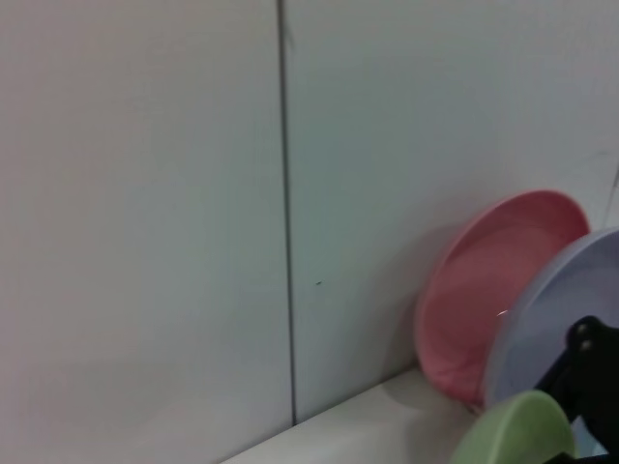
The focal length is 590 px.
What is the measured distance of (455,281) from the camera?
0.48 m

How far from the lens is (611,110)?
1.916 feet

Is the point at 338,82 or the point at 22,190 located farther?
the point at 338,82

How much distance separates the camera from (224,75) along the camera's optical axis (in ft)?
1.15

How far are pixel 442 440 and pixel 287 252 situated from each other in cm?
21.4

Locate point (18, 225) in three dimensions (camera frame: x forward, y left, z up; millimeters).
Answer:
(320, 153, 5)

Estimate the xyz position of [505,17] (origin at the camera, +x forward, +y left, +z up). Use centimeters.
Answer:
(45.1, -15.3, 16.5)

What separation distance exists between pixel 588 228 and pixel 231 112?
331 millimetres

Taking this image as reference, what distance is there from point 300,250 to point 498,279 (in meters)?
0.18

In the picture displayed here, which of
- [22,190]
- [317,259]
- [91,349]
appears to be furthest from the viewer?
[317,259]

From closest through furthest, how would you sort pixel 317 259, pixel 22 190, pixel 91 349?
pixel 22 190
pixel 91 349
pixel 317 259

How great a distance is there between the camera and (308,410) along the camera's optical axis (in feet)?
1.70

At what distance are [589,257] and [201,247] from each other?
28.5cm

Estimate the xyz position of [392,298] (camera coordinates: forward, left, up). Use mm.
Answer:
(516, -78, -56)

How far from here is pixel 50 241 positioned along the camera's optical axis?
333 millimetres

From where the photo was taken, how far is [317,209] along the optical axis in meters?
0.43

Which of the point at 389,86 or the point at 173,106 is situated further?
the point at 389,86

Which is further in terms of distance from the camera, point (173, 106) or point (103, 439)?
point (103, 439)

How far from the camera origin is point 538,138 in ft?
1.76

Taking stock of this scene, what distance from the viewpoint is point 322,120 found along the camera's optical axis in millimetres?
399

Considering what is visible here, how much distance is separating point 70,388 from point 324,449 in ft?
0.71

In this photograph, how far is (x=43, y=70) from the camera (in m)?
0.30

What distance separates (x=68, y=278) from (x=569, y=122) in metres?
0.45
